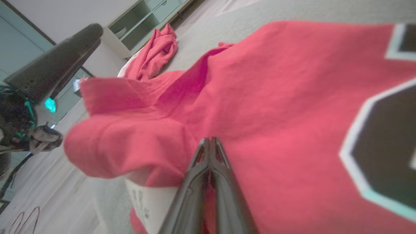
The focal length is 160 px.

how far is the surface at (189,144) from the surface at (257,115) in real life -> about 2.0 inches
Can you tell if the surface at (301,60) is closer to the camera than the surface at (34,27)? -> yes
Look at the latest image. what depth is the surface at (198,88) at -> about 5.1 inches
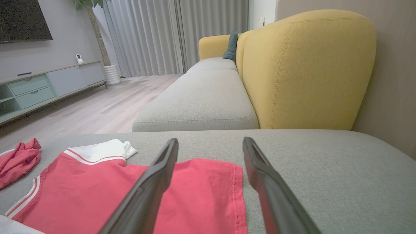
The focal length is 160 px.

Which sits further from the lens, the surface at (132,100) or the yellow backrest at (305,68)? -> the surface at (132,100)
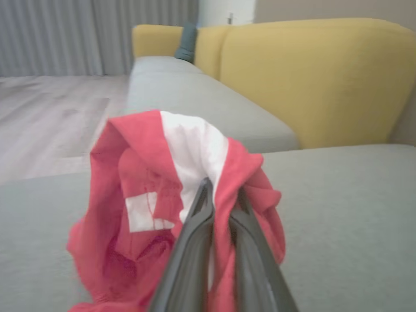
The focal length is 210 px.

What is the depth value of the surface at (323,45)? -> about 24.9 inches
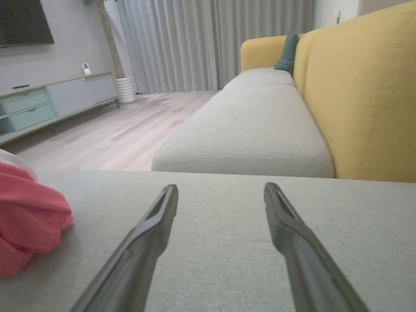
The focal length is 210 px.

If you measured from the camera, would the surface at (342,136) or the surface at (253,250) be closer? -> the surface at (253,250)
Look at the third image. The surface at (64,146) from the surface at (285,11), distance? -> about 60.6 inches
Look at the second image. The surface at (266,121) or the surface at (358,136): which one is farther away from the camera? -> the surface at (266,121)
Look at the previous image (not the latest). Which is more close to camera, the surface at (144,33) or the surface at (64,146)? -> the surface at (64,146)
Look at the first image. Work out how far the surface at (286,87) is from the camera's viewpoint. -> about 3.2 inches
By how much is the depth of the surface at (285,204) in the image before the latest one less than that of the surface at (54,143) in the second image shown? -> 8.3 inches
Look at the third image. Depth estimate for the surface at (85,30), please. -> about 119.9 inches
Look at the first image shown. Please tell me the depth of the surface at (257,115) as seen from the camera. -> about 3.5 inches
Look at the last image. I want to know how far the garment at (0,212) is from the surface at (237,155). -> about 19.9 inches
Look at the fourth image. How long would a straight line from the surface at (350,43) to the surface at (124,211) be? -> about 27.5 inches
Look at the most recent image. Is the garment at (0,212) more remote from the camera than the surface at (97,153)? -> no
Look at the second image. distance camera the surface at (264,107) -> about 24.5 inches
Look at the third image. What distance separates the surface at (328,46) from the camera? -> about 24.3 inches
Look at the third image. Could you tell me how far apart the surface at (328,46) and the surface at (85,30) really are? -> about 137.5 inches
